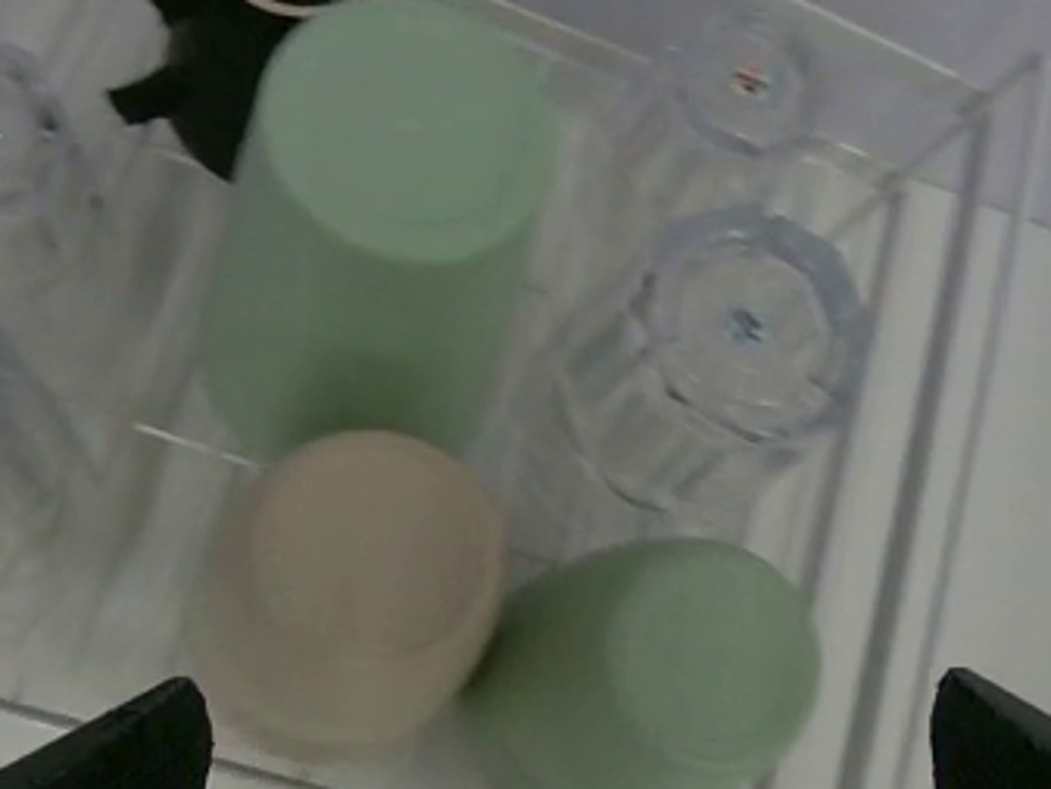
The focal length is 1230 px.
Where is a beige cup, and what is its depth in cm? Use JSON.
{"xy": [344, 619], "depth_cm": 25.1}
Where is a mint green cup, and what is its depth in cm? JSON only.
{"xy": [640, 684], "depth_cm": 26.9}
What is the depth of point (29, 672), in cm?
36.9
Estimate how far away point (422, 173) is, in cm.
24.7
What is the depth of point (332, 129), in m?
0.24
